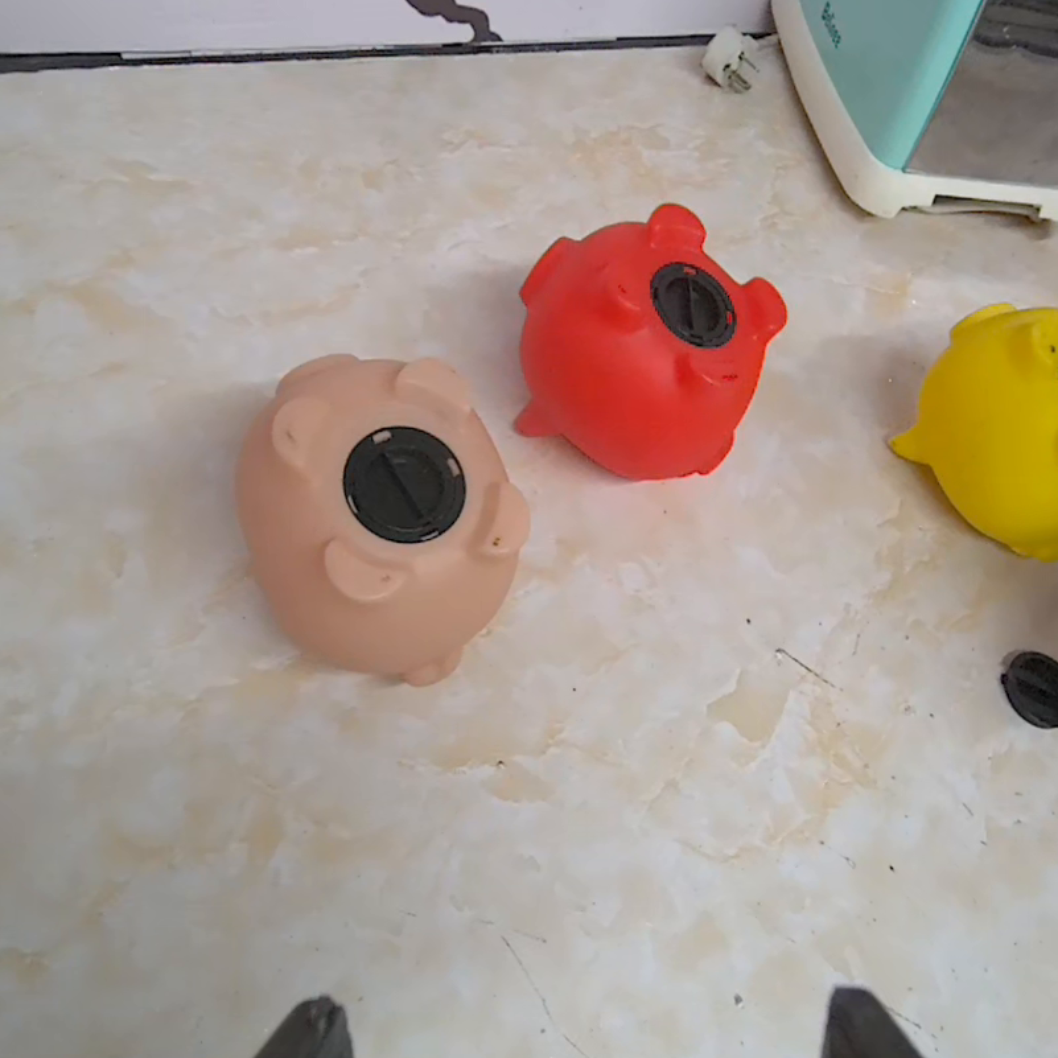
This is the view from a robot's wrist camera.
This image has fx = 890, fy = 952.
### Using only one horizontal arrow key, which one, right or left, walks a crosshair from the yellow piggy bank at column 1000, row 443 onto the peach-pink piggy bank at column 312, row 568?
Left

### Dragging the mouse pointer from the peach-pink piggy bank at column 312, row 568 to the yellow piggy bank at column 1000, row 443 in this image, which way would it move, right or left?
Right

